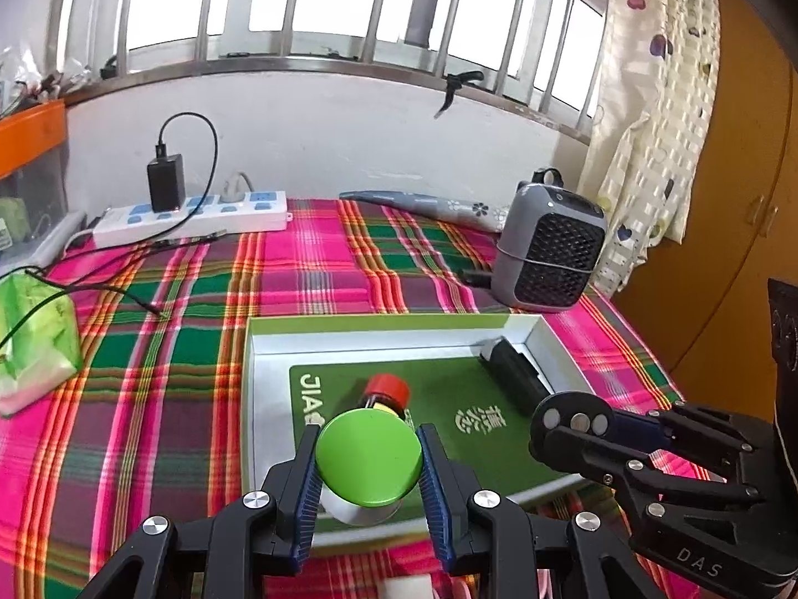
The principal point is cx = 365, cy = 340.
Find the disc in the camera frame (x right, y down, z forward) and report its coordinates in centimetres.
(9.0, 3.8, 13.5)
in camera coordinates (x right, y down, z forward), what is the position of the green lid? use centimetres.
(0.1, 3.4, 10.0)
What are the coordinates, in centimetres, of the white power strip in a camera-centered frame with axes x right, y down, z forward?
(-19.7, -14.2, 34.0)
